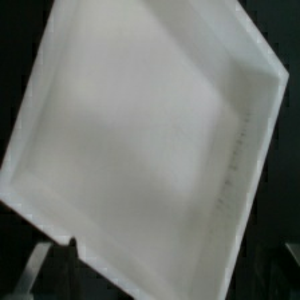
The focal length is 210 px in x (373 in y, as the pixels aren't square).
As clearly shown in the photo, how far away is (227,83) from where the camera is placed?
0.138 metres

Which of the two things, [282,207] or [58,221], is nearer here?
[58,221]

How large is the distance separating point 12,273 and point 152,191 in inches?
3.18

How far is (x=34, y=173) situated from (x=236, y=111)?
0.403 feet

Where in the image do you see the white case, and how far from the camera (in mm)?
(147, 134), 127 mm

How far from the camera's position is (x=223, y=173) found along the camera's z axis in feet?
0.456

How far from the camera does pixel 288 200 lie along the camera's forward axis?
165 mm

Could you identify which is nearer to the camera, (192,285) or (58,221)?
(58,221)

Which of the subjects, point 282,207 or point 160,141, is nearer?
point 160,141

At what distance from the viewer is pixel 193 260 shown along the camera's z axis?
13.9 centimetres

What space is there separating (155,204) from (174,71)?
1.86 inches

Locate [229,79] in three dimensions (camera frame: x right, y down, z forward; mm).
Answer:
(51, -25, 138)

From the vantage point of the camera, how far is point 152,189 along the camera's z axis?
0.129m

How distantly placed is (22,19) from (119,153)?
64 millimetres

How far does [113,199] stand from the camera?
0.404 feet

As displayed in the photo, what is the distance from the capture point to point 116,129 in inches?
4.80

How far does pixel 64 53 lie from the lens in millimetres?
113

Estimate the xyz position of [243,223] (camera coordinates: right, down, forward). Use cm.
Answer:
(5.2, 2.4, 12.2)
